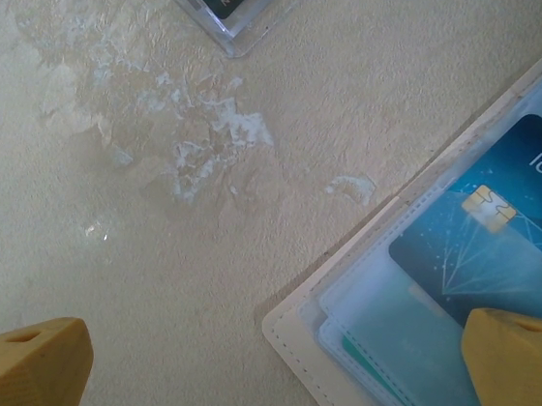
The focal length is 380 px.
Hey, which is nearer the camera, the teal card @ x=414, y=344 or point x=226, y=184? teal card @ x=414, y=344
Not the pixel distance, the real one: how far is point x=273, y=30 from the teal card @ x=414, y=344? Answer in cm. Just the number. 11.3
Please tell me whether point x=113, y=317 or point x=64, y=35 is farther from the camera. point x=64, y=35
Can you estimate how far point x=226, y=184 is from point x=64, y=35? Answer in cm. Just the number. 11.1
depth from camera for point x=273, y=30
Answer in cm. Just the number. 13.5
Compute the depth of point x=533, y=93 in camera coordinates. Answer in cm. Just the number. 10.5
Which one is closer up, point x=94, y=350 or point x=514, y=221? point x=514, y=221
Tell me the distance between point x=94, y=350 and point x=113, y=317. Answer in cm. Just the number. 1.5
